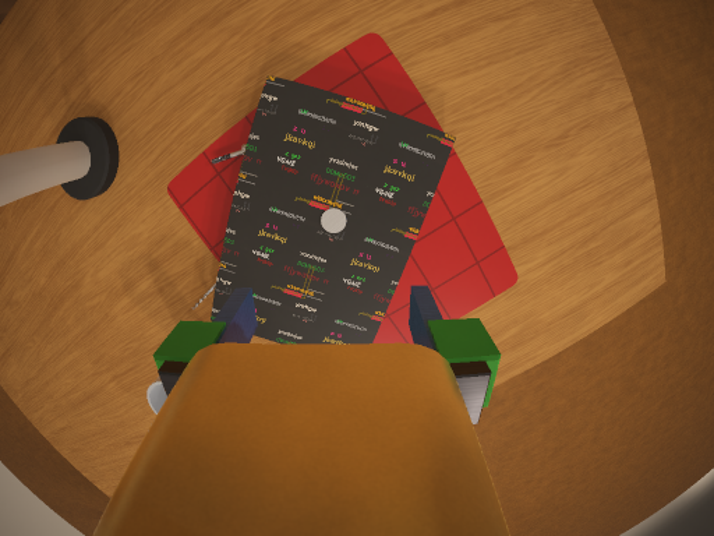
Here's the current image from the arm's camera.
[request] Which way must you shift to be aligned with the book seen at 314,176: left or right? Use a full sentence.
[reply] To grasp the book seen at 314,176, the jaws have to slide left.
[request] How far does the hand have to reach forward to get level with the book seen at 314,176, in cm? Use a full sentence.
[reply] Ignoring sideways offset, the book seen at 314,176 is ahead of the fingertips along the gripper's axis by 16.4 centimeters.
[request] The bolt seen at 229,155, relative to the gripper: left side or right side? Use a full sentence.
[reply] Measured against the claw, the bolt seen at 229,155 lies left.
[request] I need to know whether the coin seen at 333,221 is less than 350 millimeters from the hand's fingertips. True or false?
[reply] true
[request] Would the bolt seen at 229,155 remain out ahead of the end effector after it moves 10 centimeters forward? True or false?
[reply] true
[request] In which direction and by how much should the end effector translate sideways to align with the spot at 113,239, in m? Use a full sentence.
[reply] The lateral offset of the spot at 113,239 from the gripper fingertips is 0.262 meters left.
